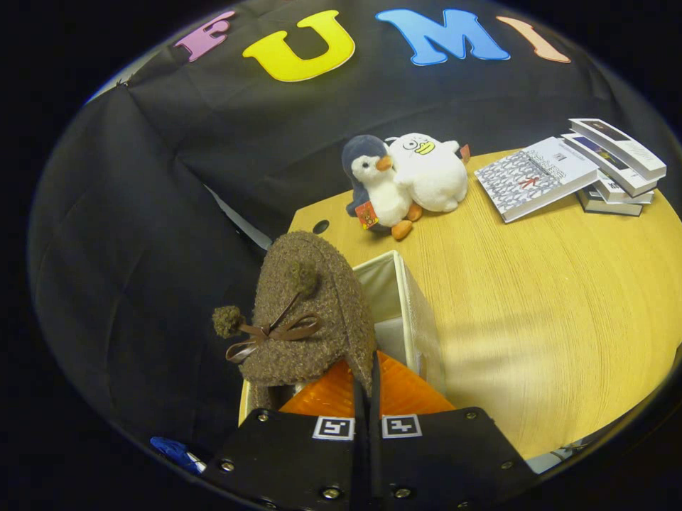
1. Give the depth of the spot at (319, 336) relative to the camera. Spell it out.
Five inches.
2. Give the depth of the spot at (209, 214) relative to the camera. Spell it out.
Thirty-three inches.
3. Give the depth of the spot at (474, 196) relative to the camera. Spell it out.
Seventeen inches.
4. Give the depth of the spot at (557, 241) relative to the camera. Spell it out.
Eleven inches.
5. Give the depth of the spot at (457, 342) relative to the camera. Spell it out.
Twelve inches.
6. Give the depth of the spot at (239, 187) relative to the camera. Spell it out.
Thirty-three inches.
